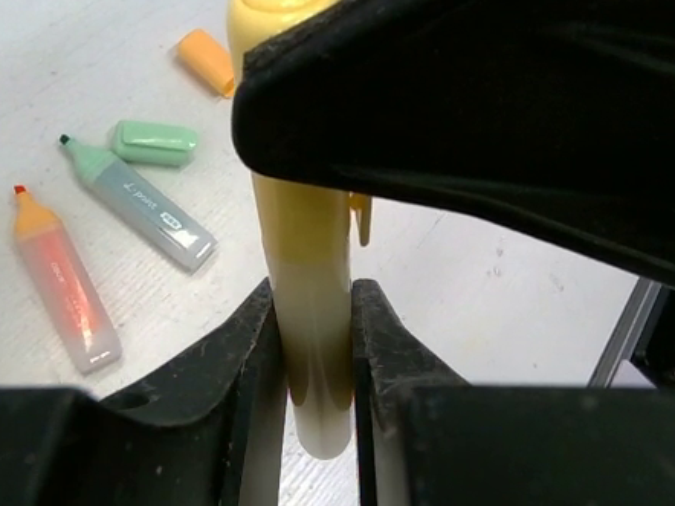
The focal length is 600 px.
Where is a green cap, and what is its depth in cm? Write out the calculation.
Location: (155, 142)
Opposite edges: (111, 140), (196, 148)
Size in the image = sqrt((196 - 111)^2 + (148 - 140)^2) = 85 px
Actual size: about 4.7 cm
Depth = focal length * actual size / size in the image = 600 * 4.7 / 85 = 33.2 cm
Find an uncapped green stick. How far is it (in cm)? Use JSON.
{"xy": [139, 204], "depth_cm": 32.9}
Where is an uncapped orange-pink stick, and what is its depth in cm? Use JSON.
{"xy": [63, 288], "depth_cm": 29.9}
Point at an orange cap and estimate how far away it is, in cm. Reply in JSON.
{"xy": [206, 61], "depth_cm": 37.2}
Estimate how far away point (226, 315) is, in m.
0.339
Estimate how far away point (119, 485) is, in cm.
5.0
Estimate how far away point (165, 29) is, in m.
0.387
